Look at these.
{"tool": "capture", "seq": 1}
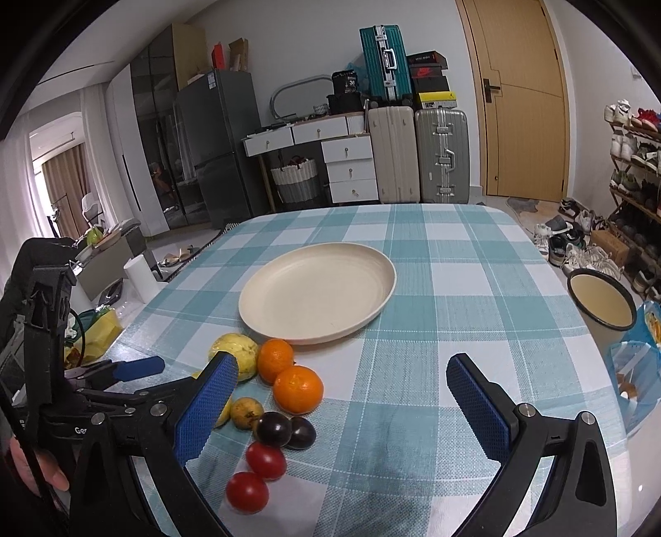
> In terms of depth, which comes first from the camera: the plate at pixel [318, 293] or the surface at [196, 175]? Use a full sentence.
Comparing the plate at pixel [318, 293] with the surface at [196, 175], the nearer to the camera is the plate at pixel [318, 293].
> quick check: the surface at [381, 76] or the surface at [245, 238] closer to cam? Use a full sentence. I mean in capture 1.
Checking the surface at [381, 76] against the surface at [245, 238], the one with less depth is the surface at [245, 238].
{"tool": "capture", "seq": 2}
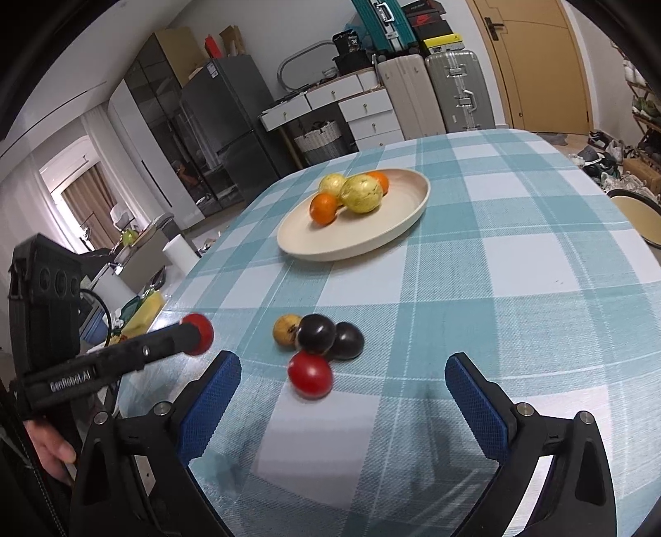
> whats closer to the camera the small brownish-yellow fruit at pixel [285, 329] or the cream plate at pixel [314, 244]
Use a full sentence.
Between the small brownish-yellow fruit at pixel [285, 329] and the cream plate at pixel [314, 244], the one that comes first in depth is the small brownish-yellow fruit.
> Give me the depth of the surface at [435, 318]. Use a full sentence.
Seen from the camera, the surface at [435, 318] lies at a depth of 17 cm.
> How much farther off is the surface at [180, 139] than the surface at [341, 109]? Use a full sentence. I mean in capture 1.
Depth-wise, the surface at [180, 139] exceeds the surface at [341, 109] by 30 cm.
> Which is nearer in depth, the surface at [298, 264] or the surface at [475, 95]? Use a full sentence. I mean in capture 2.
Checking the surface at [298, 264] against the surface at [475, 95], the one with less depth is the surface at [298, 264].
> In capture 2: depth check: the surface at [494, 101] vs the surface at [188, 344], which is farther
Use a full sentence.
Comparing the surface at [494, 101] with the surface at [188, 344], the object at greater depth is the surface at [494, 101].
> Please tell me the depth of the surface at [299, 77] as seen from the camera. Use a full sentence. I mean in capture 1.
The camera is separated from the surface at [299, 77] by 154 cm.
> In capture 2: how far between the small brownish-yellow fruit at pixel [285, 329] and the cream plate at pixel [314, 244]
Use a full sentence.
The segment joining the small brownish-yellow fruit at pixel [285, 329] and the cream plate at pixel [314, 244] has a length of 14 cm.
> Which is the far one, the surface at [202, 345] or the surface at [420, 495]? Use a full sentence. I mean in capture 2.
From the camera's viewpoint, the farther of the surface at [202, 345] and the surface at [420, 495] is the surface at [202, 345].
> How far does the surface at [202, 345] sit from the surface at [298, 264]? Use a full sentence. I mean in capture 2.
In the real scene, the surface at [298, 264] and the surface at [202, 345] are separated by 16 cm, point to point.
